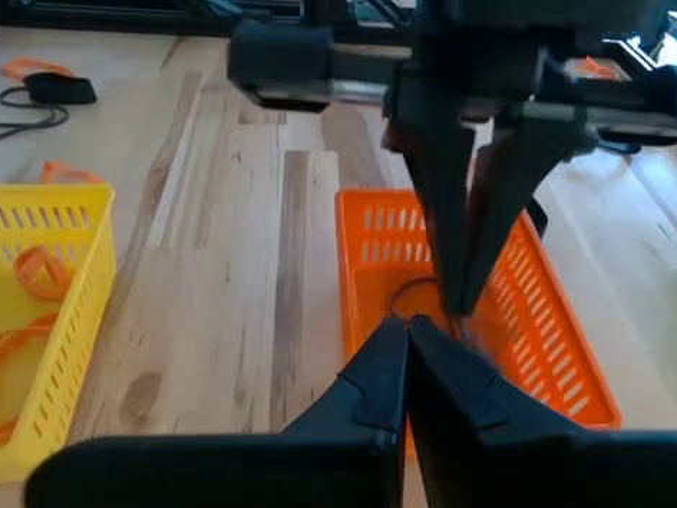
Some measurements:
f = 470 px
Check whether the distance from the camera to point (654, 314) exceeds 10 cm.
yep
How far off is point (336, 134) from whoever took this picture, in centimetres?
41.7 cm
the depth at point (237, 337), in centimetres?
26.8 cm
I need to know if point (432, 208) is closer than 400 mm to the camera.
yep
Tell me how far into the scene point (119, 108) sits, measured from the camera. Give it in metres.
0.426 m
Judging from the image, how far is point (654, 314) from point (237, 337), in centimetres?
26.6 cm
